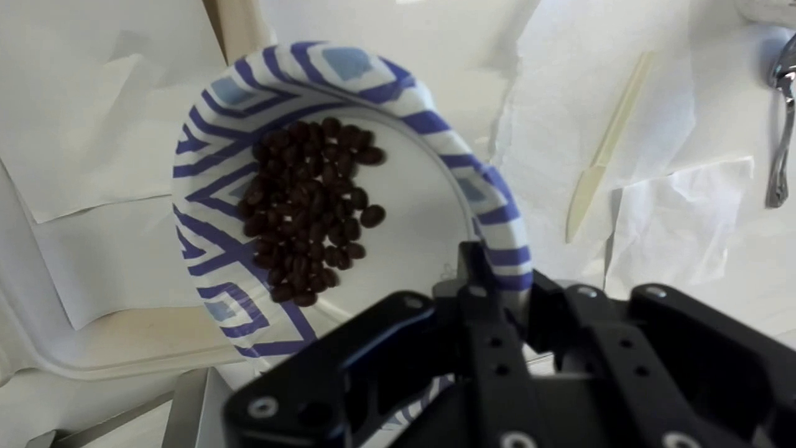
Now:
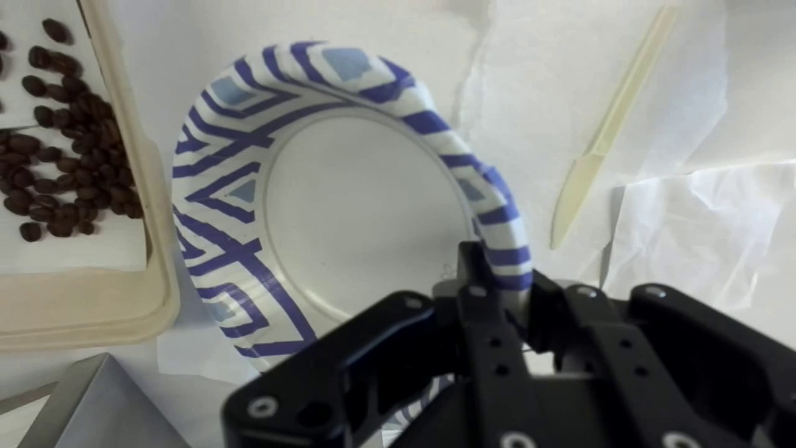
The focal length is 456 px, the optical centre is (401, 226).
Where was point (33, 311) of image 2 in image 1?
[162, 333]
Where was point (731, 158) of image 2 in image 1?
[701, 160]
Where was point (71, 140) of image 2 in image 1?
hidden
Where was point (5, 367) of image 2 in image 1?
[123, 385]
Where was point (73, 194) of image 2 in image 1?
hidden
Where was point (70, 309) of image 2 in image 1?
[193, 329]
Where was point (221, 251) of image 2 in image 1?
moved
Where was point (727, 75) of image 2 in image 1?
[694, 97]
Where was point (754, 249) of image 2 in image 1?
[723, 229]
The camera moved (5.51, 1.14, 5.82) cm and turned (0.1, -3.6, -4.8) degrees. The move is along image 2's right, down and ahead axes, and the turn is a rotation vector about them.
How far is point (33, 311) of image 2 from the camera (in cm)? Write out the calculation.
In image 1: (162, 333)
Lens distortion: small
Corrected for the turn = (162, 333) rotated by (-0.1, 3.6, 4.8) degrees = (190, 312)
Parallax in x = 190 - 33 = 157 px
Pixels from centre = 190 - 401 = -211 px
Depth = (focal length * move right - pixels from centre * move ahead) / parallax = (456 * 5.51 - (-211) * 5.82) / 157 = (2512.56 - (-1228.02)) / 157 = 3740.58 / 157 = 23.8 cm
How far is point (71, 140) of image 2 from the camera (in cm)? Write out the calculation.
In image 1: hidden, so can't triangulate
Depth by eye: about 21.9 cm
